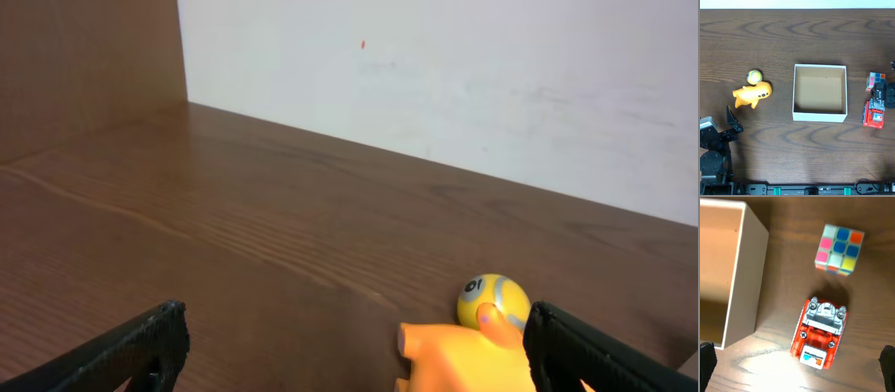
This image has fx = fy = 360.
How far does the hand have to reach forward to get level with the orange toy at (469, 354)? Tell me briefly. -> 0.080 metres forward.
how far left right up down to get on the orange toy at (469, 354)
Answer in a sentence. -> Translate 0.072 metres right and 0.109 metres down.
